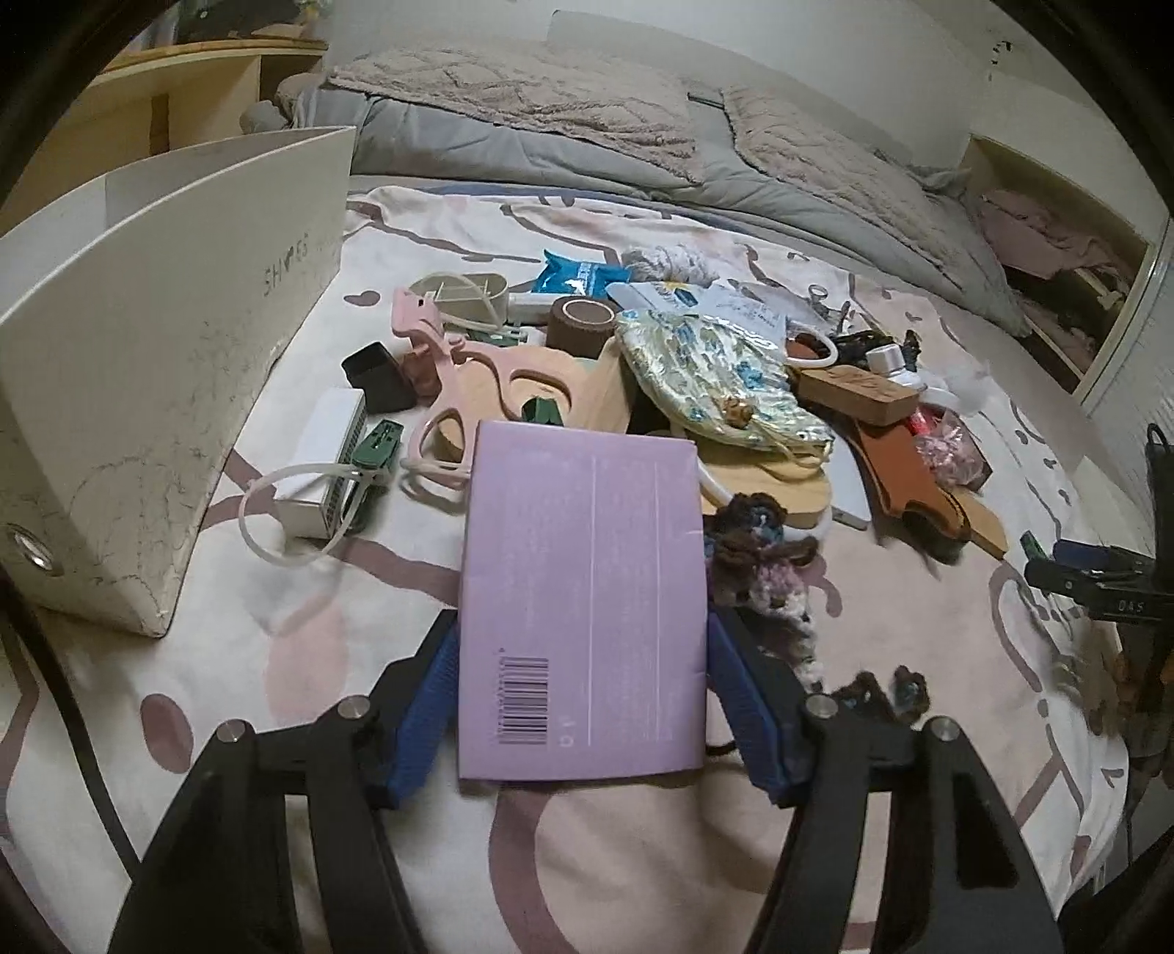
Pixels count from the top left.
How wide does the lilac packet seen at <585, 558> measure? 0.064 m
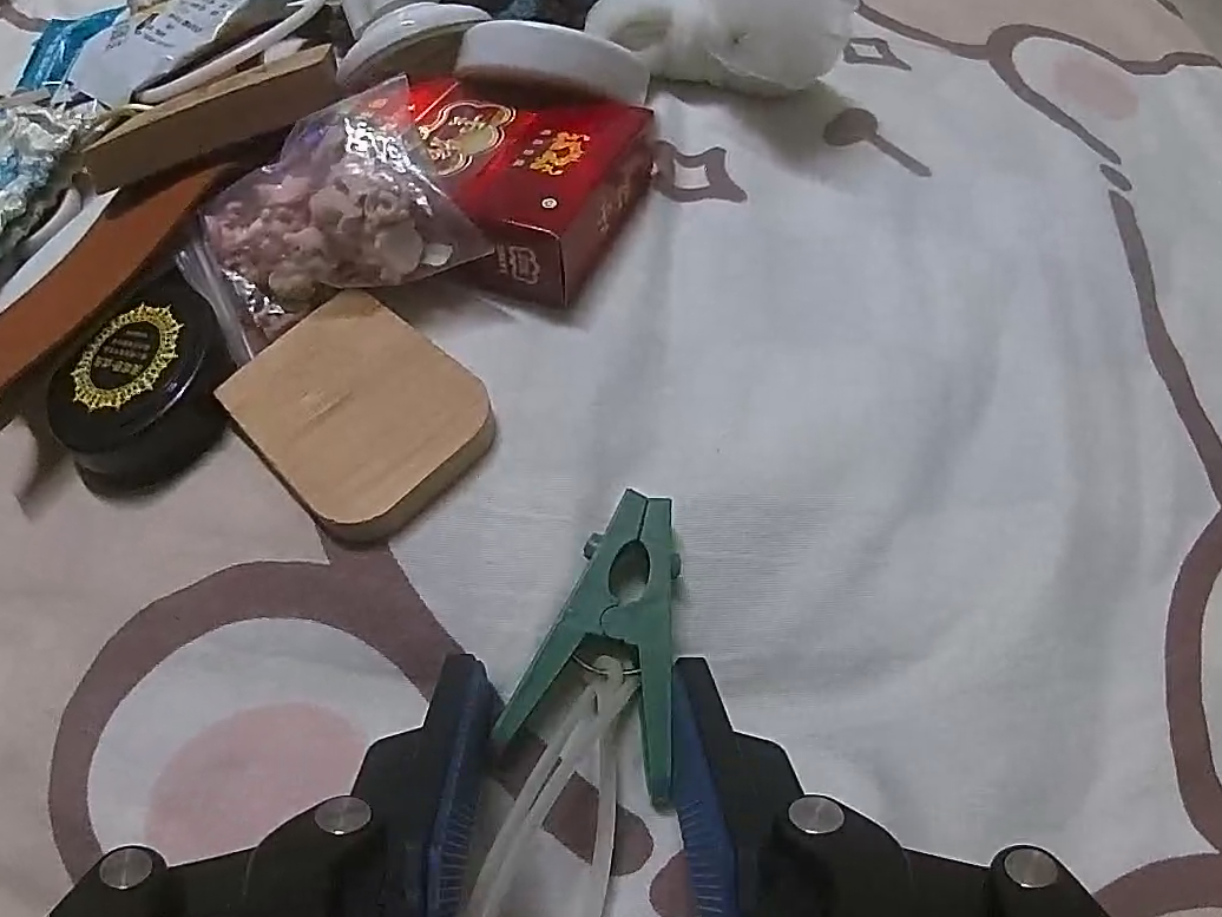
How wide does the wooden board seen at <365, 419> measure? 0.041 m
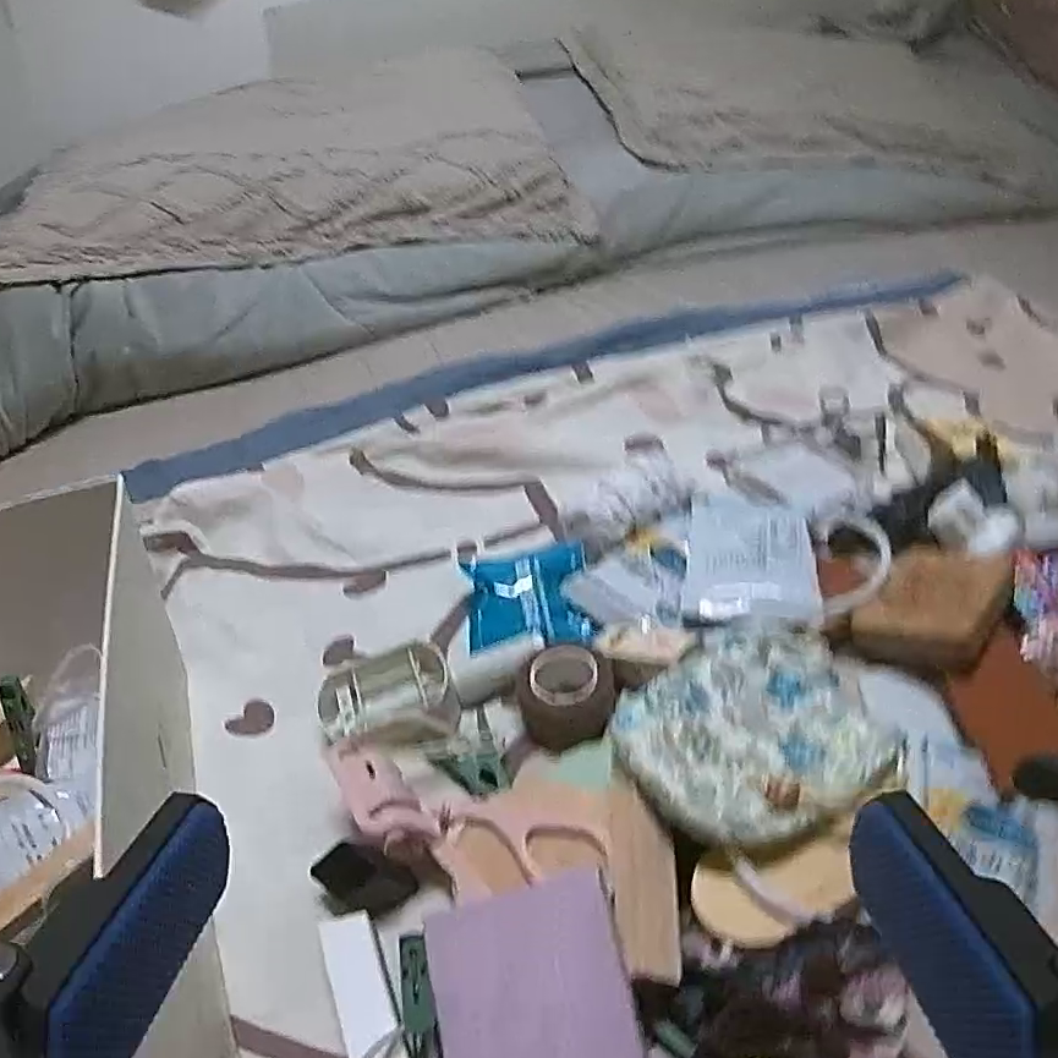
How wide does the brown tape roll seen at <563, 685> measure? 0.042 m
